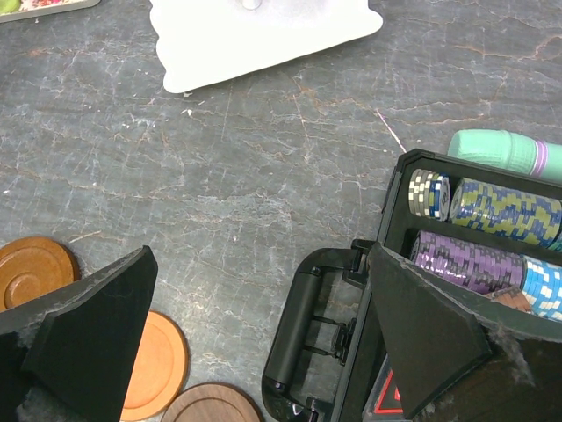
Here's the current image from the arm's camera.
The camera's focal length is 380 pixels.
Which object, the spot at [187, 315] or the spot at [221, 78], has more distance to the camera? spot at [221, 78]
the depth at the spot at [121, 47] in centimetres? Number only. 46.4
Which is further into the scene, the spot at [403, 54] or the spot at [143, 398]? spot at [403, 54]
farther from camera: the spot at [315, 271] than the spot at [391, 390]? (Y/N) Y.
